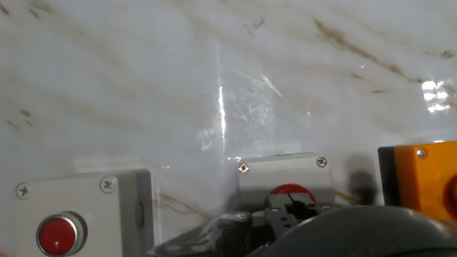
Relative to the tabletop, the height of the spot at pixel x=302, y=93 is 0 inches.
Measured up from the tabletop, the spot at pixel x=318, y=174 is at 3 inches.
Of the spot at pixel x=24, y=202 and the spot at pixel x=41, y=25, the spot at pixel x=41, y=25 is lower.
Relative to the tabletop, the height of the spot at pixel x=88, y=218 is 3 inches.
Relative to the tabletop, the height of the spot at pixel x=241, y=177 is 3 inches.
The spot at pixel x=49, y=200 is 3 inches above the tabletop.
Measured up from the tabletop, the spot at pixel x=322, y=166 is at 3 inches.
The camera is 12 inches above the tabletop.
